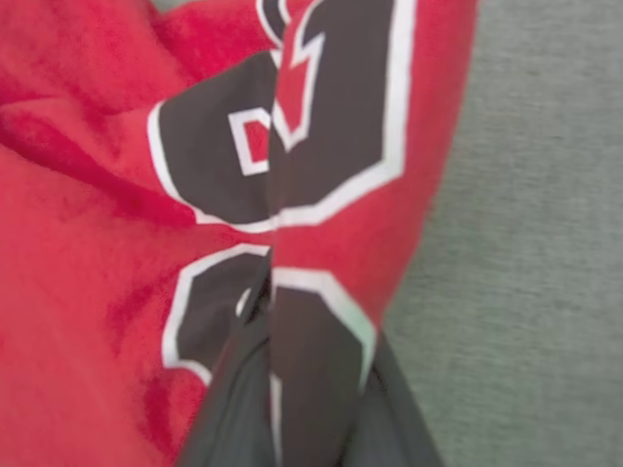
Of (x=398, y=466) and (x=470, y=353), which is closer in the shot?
(x=398, y=466)

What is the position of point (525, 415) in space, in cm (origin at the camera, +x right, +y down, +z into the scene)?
(6.4, 5.4, 13.6)

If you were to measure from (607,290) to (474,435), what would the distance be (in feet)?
0.19

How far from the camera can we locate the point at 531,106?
13.8 cm

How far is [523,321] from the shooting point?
0.446 feet

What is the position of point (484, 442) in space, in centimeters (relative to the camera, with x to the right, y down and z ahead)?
(5.2, 6.3, 13.7)

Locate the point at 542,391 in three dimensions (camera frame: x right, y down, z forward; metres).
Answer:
(0.068, 0.047, 0.135)

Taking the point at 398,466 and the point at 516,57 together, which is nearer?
the point at 398,466

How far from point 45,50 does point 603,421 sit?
0.20 m

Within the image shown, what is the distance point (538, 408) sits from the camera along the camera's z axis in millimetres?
135

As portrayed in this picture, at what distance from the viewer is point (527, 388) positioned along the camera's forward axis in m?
0.14

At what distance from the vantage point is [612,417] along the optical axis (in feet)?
0.44

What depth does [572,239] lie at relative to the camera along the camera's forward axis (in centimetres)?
13.5

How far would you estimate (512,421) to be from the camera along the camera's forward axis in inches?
5.36

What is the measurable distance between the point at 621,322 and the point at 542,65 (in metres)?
0.08

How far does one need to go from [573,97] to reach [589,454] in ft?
0.35

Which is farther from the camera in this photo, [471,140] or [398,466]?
[471,140]

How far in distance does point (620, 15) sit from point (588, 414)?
0.12 metres

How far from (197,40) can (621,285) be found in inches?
5.69

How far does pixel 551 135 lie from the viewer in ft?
0.45

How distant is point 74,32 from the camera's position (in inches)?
5.28
